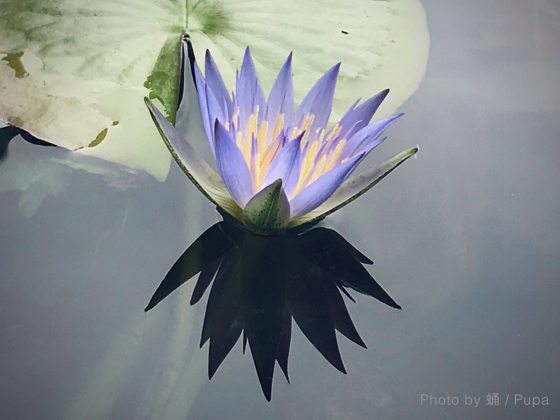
Q: Say the depth of the green sepal at (268,210).
A: around 0.349m
Q: How far does the camera sit from the water lily flower?
A: around 0.351m
Q: Is it the case that the spot at pixel (453,119) is closer to the camera than the purple petal at (204,104)?
A: no
Q: Give me the range from the camera to the spot at pixel (456,325).
A: around 0.369m
Q: So how far is the green sepal at (268,210) from the purple petal at (204,104)?
A: around 0.057m
Q: The spot at pixel (456,325) and the water lily flower at (277,147): distance?
A: around 0.122m
Q: What's the range from the camera to the spot at pixel (377,343)?
A: around 0.358m
